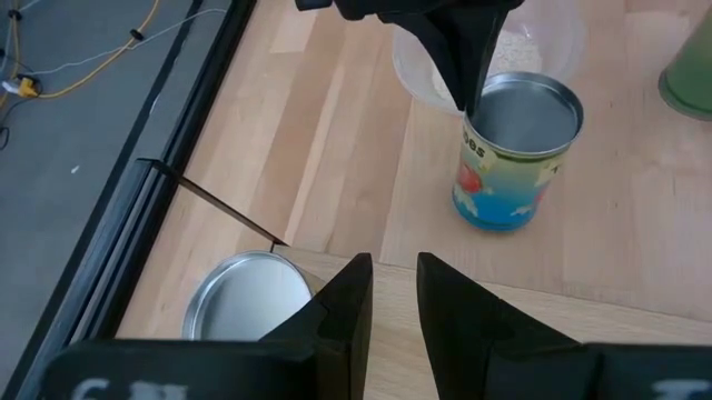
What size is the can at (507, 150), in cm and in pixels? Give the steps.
Real size: about 11.3 cm
Edge pixels: (471, 221), (546, 76)
Size in pixels = sqrt((546 - 471)^2 + (221 - 76)^2) = 163 px
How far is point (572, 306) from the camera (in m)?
0.219
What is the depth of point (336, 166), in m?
0.357
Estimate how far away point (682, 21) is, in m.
0.322
